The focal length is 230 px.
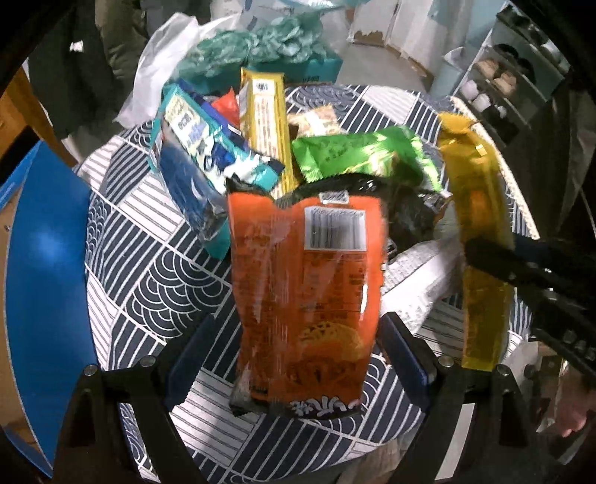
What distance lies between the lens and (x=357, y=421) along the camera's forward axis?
0.445ft

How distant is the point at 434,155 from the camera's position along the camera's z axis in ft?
0.828

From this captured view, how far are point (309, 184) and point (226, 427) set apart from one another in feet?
0.610

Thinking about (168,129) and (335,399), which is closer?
(335,399)

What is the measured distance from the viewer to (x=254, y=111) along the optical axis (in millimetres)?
152

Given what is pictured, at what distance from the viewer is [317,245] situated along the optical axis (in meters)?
0.109

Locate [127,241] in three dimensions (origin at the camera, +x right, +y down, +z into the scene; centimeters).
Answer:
(-15.5, -0.9, 16.9)

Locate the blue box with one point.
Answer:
(45, 260)

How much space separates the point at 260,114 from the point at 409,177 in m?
0.134

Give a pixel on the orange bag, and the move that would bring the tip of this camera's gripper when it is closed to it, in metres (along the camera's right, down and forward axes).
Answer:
(306, 290), offset (0.005, -0.016, -0.023)

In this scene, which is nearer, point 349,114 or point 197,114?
point 197,114

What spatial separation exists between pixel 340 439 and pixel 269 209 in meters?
0.172

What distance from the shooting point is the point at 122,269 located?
0.160 m

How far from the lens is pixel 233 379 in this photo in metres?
0.153

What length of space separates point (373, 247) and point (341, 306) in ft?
0.112

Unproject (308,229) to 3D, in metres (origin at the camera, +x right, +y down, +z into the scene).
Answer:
(0.006, -0.010, 0.109)

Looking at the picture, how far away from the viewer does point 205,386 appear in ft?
0.478

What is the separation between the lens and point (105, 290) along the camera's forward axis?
0.151 meters

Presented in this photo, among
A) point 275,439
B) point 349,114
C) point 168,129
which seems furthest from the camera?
point 349,114
